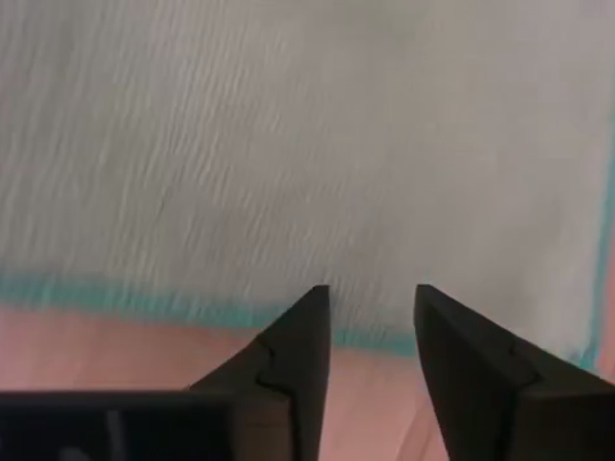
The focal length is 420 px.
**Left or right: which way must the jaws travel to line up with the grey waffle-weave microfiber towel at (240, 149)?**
left

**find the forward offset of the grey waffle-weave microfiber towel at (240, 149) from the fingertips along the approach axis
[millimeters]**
about 17 mm

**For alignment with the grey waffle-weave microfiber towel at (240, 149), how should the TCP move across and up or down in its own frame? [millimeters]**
left 36 mm, up 39 mm

